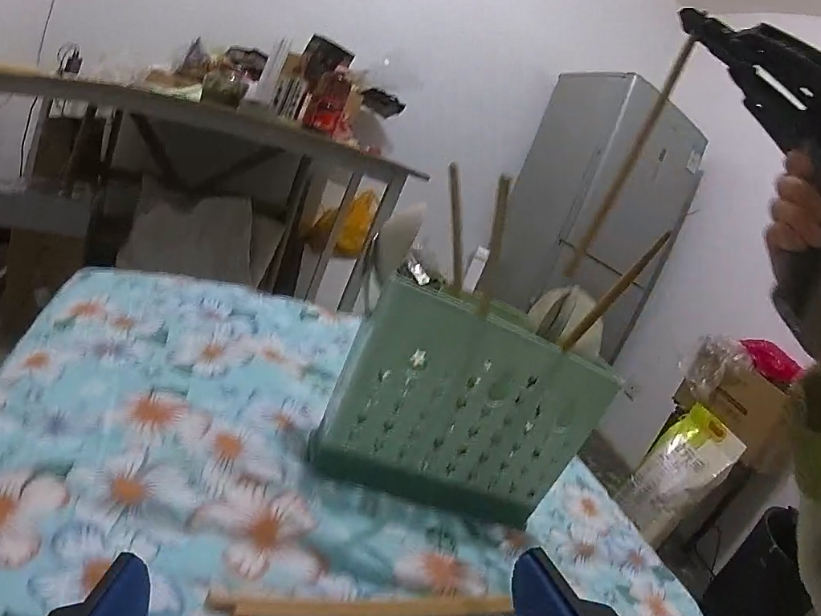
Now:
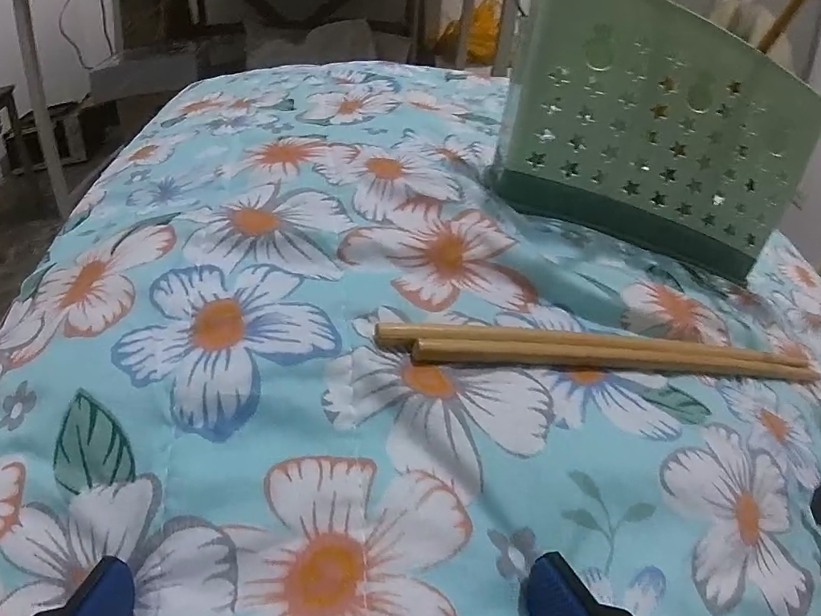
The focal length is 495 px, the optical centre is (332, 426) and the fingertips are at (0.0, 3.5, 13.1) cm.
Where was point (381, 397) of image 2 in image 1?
out of view
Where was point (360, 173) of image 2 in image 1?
[209, 449]
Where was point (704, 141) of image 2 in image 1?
[498, 424]
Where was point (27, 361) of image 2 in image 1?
out of view
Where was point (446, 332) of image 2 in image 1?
[255, 601]
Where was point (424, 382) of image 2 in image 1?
out of view
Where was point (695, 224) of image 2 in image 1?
[479, 487]
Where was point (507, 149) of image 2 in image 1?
[328, 431]
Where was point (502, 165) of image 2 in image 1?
[322, 444]
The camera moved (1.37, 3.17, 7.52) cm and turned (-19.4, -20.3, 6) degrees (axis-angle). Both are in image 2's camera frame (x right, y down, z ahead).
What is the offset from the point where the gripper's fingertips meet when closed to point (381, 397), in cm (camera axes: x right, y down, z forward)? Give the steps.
Match in image 1: out of view, so can't triangulate
Depth ~ 13.6 cm
Right of the camera = (x - centre x) * depth / focal length = (381 - 332) * 13.6 / 495 = 1.3 cm
Down from the camera = (y - centre y) * depth / focal length = (397 - 426) * 13.6 / 495 = -0.8 cm
Offset = (right, down, depth) - fingertips = (1.3, -0.8, 13.6) - (0.0, 3.5, 13.1) = (1.3, -4.3, 0.5) cm
Would closing now pinch that exact spot? no
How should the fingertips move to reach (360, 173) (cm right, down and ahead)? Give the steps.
Match in image 1: (209, 449)
Lens distortion: too large to triangulate
Depth ~ 19.8 cm
Right of the camera ~ 1.2 cm
Down from the camera ~ -11.2 cm
Offset = (right, down, depth) - fingertips = (1.2, -11.2, 19.8) - (0.0, 3.5, 13.1) = (1.2, -14.7, 6.7) cm
Would closing now pinch that exact spot? no
